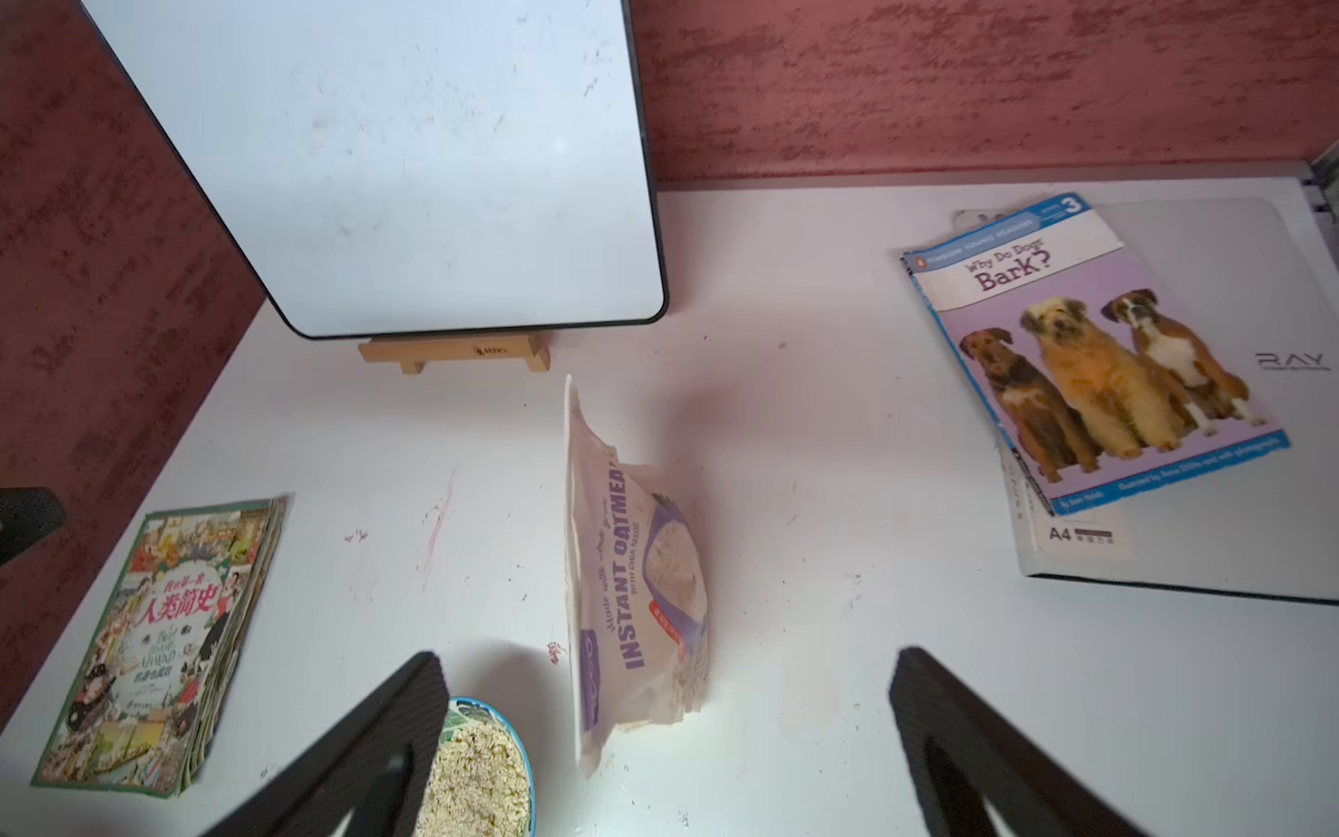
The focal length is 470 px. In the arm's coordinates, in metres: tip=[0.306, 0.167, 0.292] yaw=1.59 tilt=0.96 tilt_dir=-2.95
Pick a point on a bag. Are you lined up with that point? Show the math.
Bag: pixel (637, 579)
Going straight down, the gripper lands at: (753, 674)
Offset right in the picture ~ -0.045 m
Offset up in the picture ~ 0.039 m
Picture right, in the arm's axes = (cos(yaw), sin(yaw)) = (cos(1.59), sin(1.59)) = (-0.019, 1.000)
Picture up, in the arm's axes = (-sin(yaw), cos(yaw)) = (-1.000, -0.019)
Move = offset right * picture right + offset up * picture up = -0.045 * (-0.019, 1.000) + 0.039 * (-1.000, -0.019) = (-0.038, -0.046) m
Target = tip + move = (0.306, 0.167) + (-0.038, -0.046) = (0.268, 0.121) m
Length of the move = sqrt((-0.038)**2 + (-0.046)**2) = 0.060 m
Lined up (within 0.02 m)? 0.060 >= 0.02, so no
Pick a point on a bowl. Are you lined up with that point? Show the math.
Bowl: pixel (479, 782)
Going straight down, the gripper lands at: (753, 674)
Offset right in the picture ~ -0.183 m
Offset up in the picture ~ -0.062 m
Picture right, in the arm's axes = (cos(yaw), sin(yaw)) = (cos(1.59), sin(1.59)) = (-0.019, 1.000)
Picture up, in the arm's axes = (-sin(yaw), cos(yaw)) = (-1.000, -0.019)
Move = offset right * picture right + offset up * picture up = -0.183 * (-0.019, 1.000) + (-0.062) * (-1.000, -0.019) = (0.065, -0.182) m
Target = tip + move = (0.306, 0.167) + (0.065, -0.182) = (0.371, -0.015) m
Length of the move = sqrt(0.065**2 + (-0.182)**2) = 0.193 m
Lined up (within 0.02 m)? 0.193 >= 0.02, so no
